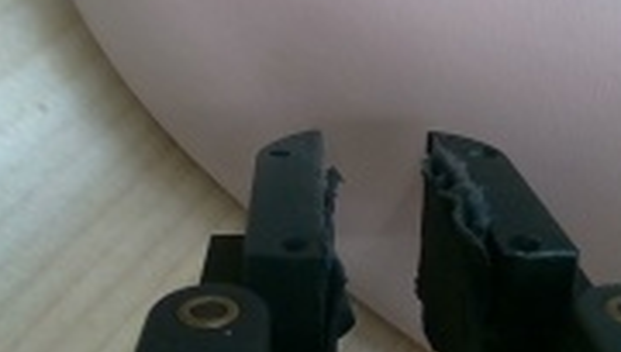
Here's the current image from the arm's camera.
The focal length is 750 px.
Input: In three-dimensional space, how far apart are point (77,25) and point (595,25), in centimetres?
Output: 9.1 cm
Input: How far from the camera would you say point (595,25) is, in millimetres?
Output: 102 mm
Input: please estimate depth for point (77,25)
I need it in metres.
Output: 0.141 m
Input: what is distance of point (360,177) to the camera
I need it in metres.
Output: 0.105 m
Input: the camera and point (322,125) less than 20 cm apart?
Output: yes
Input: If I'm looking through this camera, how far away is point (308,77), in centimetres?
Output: 9.9 cm
